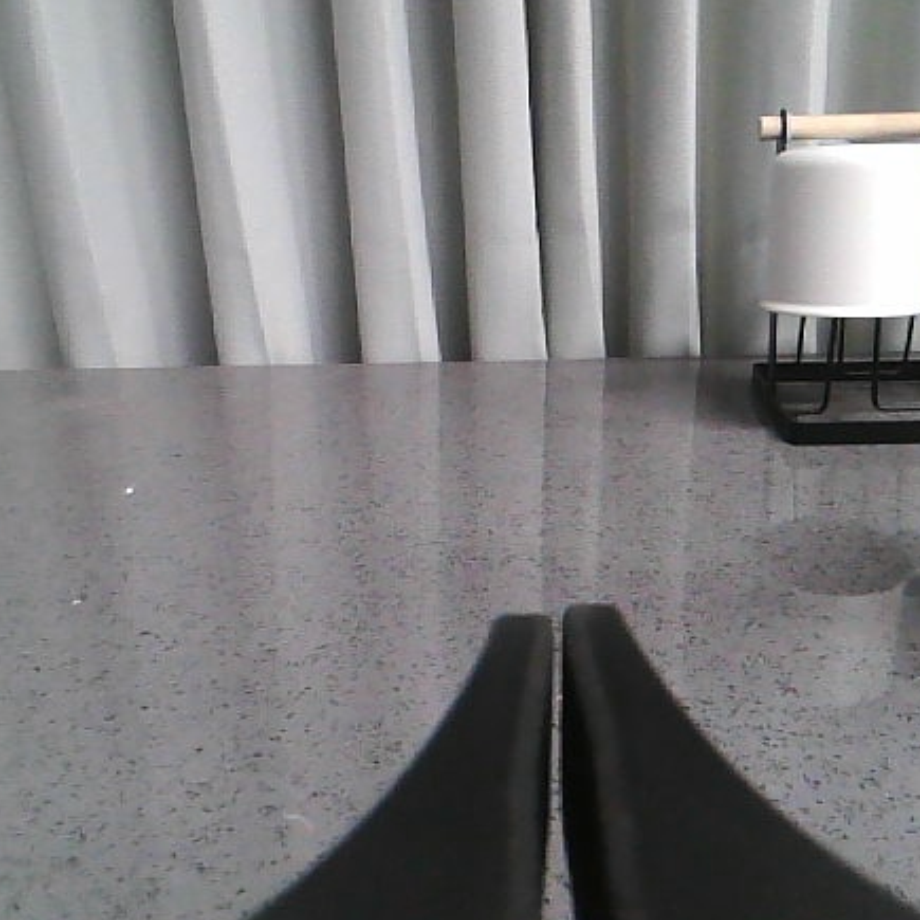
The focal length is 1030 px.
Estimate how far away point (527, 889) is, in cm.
7.0
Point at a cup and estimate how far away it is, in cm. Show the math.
Position in the image: (855, 206)
Edge pixels: (882, 144), (882, 316)
Span in the image = 316 - 144 = 172 px
Actual span ≈ 8.7 cm
Distance from the camera = focal length * actual span / span in the image = 1030 * 8.7 / 172 = 52.1 cm
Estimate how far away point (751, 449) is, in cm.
58.5
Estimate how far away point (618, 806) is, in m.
0.076
